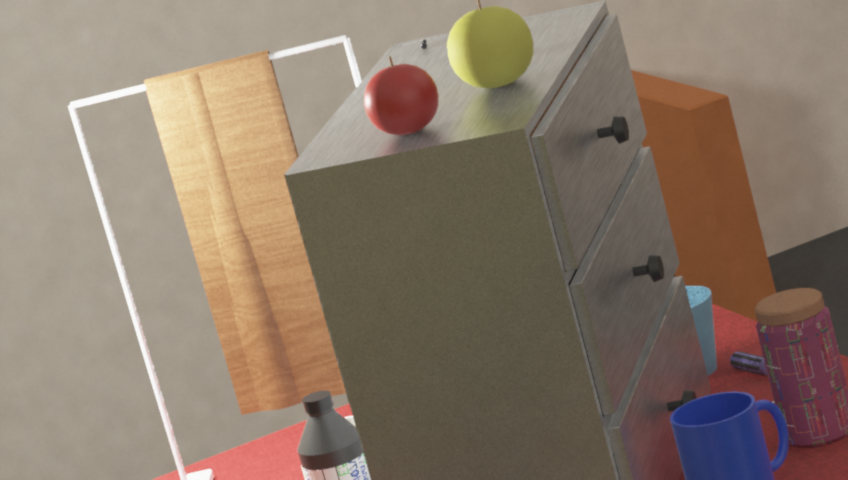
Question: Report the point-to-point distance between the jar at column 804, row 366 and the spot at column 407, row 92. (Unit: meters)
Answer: about 0.53 metres

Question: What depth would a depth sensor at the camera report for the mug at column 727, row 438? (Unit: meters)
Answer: about 3.08 metres

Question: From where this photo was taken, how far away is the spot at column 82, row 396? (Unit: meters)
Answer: about 6.23 metres

